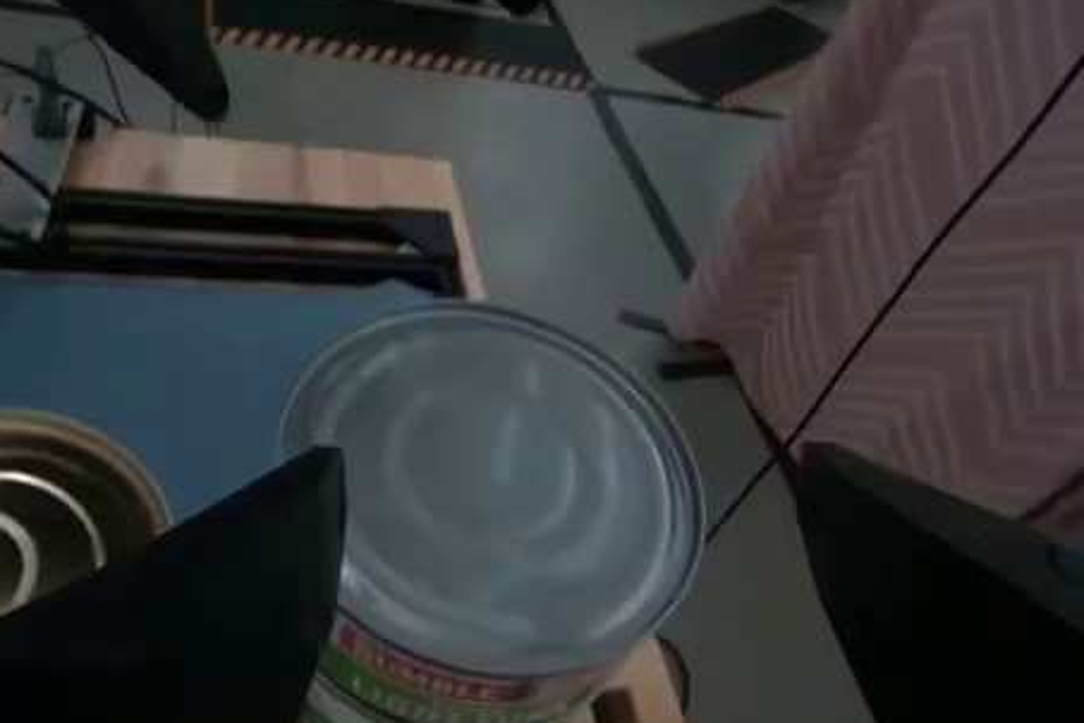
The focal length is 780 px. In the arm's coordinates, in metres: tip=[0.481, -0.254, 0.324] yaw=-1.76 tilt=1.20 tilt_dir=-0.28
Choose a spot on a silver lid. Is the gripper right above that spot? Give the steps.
Silver lid: at (525, 499)
Going straight down, the gripper lands at: (513, 594)
Offset right in the picture ≈ 0.002 m
Offset up in the picture ≈ 0.019 m
Picture right, in the arm's axes = (cos(yaw), sin(yaw)) = (cos(-1.76), sin(-1.76)) = (-0.188, -0.982)
Picture up, in the arm's axes = (-sin(yaw), cos(yaw)) = (0.982, -0.188)
Move = offset right · picture right + offset up · picture up = 0.002 · (-0.188, -0.982) + 0.019 · (0.982, -0.188) = (0.018, -0.006) m
New position = tip + move = (0.481, -0.254) + (0.018, -0.006) = (0.499, -0.260) m
Distance to move = √(0.018² + (-0.006)²) = 0.019 m
Lined up (within 0.02 m)? 0.019 < 0.02, so yes
